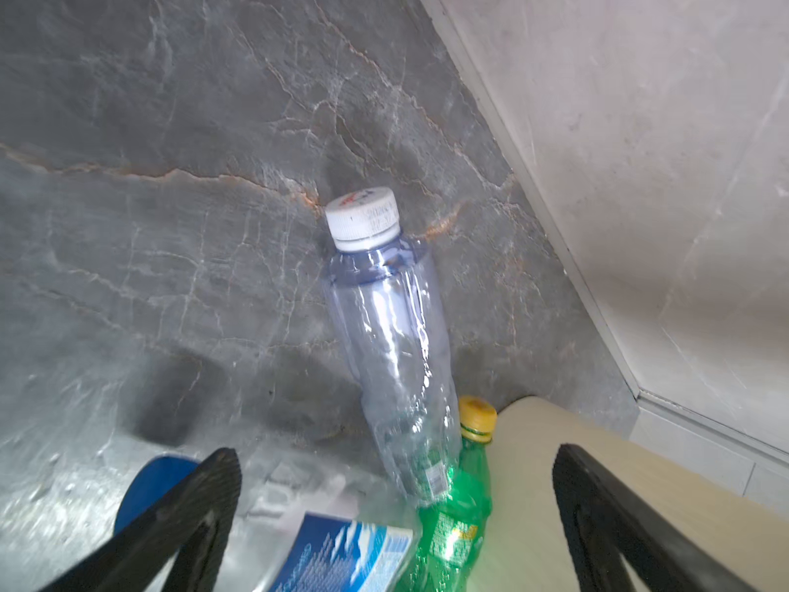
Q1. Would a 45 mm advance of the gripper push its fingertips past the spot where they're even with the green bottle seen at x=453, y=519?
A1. No

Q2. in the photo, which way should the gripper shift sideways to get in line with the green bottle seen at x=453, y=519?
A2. right

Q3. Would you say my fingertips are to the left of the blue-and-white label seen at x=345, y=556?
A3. No

